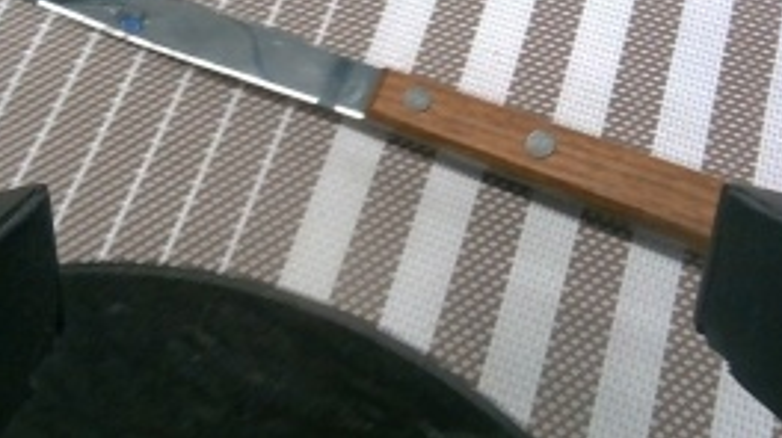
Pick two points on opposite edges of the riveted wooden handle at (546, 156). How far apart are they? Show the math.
Real span ≈ 1.2 cm
Opposite edges: (536, 183), (557, 128)
Span in the image = √((557 - 536)² + (183 - 128)²) = 59 px
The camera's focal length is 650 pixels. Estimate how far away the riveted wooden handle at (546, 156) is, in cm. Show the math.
Depth = focal length · real span / span in the image = 650 · 1.2 / 59 = 13.2 cm
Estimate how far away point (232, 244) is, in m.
0.138
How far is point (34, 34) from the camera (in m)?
0.156
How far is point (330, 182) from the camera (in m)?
0.142
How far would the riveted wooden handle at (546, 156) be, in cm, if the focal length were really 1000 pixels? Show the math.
Depth = focal length · real span / span in the image = 1000 · 1.2 / 59 = 20.3 cm
